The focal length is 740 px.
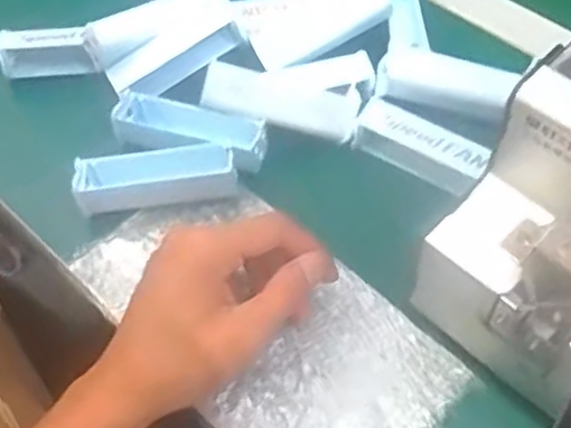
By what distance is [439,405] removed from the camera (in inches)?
16.22

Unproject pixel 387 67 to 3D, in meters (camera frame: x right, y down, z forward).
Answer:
(0.071, -0.101, 0.511)

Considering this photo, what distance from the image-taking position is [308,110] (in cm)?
50.2

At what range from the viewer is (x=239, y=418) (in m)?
0.404

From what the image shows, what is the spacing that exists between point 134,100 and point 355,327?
21.2 cm

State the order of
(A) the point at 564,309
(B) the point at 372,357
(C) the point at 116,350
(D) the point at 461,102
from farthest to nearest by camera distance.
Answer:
1. (D) the point at 461,102
2. (B) the point at 372,357
3. (C) the point at 116,350
4. (A) the point at 564,309

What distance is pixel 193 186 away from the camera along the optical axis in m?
0.472

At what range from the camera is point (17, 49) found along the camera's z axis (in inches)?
21.01

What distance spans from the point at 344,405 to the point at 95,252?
178mm

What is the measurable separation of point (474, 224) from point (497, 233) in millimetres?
12

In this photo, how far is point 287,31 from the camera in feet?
1.776

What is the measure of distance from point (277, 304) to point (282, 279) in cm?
1.6

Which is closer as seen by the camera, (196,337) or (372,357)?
(196,337)

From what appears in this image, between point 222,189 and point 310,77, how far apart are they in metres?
0.107

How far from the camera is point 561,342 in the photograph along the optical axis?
35.3cm

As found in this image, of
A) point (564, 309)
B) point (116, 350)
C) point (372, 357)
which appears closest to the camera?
point (564, 309)

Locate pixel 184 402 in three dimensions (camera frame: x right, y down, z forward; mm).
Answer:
(-52, 97, 385)

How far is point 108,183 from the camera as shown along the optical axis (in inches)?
18.36

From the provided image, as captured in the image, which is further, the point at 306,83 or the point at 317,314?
the point at 306,83

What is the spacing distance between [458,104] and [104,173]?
23.6 cm

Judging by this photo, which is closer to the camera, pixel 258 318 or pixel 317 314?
pixel 258 318

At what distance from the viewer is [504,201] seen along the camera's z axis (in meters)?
0.383

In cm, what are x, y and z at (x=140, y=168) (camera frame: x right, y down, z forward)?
(-9.3, -2.9, 47.2)
